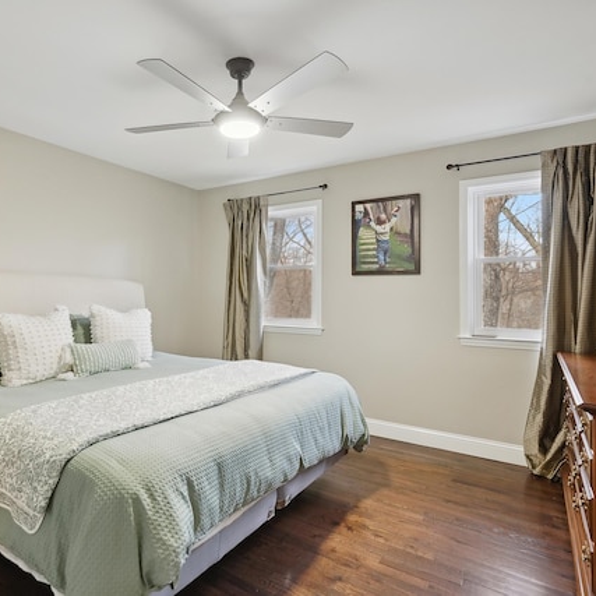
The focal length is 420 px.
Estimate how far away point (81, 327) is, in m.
3.238
